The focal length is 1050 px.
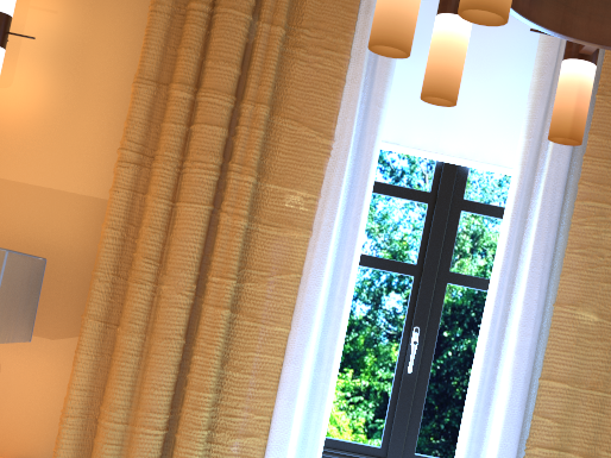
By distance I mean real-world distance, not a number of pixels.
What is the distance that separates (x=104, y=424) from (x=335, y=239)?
3.45ft

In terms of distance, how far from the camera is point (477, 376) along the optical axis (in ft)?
12.7

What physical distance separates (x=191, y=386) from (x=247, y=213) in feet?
2.11

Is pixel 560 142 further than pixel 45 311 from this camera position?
No

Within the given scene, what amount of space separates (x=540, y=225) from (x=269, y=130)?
1052 mm

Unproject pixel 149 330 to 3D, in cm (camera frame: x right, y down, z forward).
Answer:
(-55, 36, 380)

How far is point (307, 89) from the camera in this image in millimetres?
3885

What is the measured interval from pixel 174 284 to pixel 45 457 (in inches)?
32.7

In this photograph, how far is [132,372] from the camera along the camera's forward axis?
3756 millimetres

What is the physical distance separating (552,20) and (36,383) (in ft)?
8.02

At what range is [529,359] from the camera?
3.79 meters

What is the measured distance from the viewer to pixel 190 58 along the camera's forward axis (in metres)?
3.84

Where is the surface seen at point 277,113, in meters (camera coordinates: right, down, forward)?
(-0.10, -0.42, 3.89)

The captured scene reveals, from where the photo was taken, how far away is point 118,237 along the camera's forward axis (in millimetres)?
3824

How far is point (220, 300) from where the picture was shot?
3769 millimetres

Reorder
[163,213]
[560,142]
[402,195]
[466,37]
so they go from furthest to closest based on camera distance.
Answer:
1. [402,195]
2. [163,213]
3. [560,142]
4. [466,37]

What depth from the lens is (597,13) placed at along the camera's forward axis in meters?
2.42

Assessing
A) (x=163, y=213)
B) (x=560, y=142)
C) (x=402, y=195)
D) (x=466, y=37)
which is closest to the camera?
(x=466, y=37)

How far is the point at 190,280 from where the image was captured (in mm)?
3777

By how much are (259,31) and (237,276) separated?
89 centimetres

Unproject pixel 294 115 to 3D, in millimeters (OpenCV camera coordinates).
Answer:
(-38, -409, 3878)

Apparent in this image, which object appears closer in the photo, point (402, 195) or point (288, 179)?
point (288, 179)
